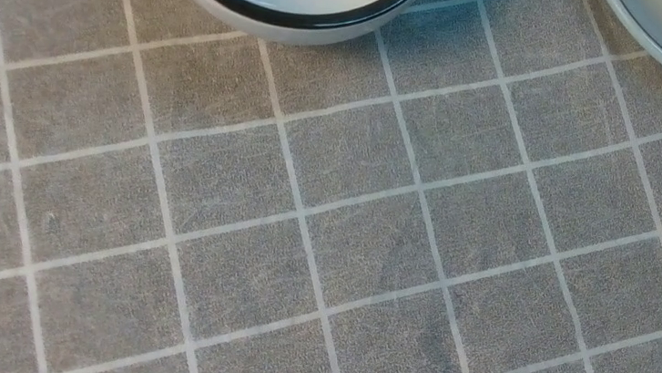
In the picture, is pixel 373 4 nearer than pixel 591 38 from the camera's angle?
Yes

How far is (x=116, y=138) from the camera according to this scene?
0.321m

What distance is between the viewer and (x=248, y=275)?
0.312 meters

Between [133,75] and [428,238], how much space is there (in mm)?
131

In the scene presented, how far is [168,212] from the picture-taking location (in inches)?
12.40

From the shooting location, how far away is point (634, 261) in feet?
1.070

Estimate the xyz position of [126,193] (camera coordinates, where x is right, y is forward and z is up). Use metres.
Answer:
(-0.075, 0.316, -0.003)

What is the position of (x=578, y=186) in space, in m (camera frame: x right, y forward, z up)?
(0.103, 0.333, 0.000)

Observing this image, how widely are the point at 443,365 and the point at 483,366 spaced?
15 mm

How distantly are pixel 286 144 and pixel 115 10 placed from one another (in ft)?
0.281

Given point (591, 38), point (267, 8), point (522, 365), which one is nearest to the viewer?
point (267, 8)

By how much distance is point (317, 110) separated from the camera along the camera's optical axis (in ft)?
1.088

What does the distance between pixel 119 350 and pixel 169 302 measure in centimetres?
2.3

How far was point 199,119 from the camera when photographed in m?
0.326

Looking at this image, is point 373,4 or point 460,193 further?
point 460,193

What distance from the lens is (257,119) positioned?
32.9 centimetres

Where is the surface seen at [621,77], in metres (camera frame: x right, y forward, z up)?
(0.126, 0.346, 0.048)

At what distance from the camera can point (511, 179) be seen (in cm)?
33.1

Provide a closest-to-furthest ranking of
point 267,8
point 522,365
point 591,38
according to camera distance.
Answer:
point 267,8
point 522,365
point 591,38

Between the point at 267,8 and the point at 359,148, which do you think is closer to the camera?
the point at 267,8

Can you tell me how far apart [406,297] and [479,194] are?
2.04 inches

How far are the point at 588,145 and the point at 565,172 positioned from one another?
1.7 centimetres

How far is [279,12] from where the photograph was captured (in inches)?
11.21
